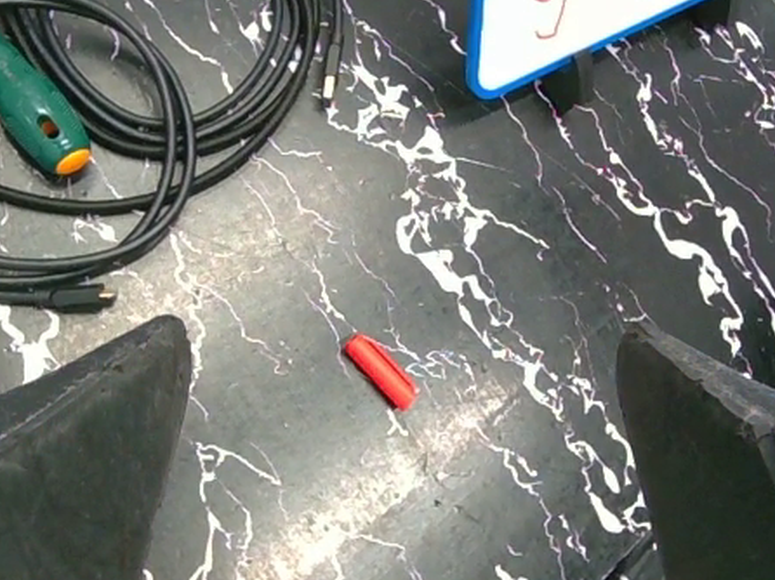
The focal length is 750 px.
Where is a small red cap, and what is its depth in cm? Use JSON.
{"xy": [379, 369], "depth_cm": 36.5}
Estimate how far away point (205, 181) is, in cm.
36.0
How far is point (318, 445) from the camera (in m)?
0.354
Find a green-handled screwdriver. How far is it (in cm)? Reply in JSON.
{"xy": [11, 96], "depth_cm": 32.2}
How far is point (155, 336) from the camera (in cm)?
13.3
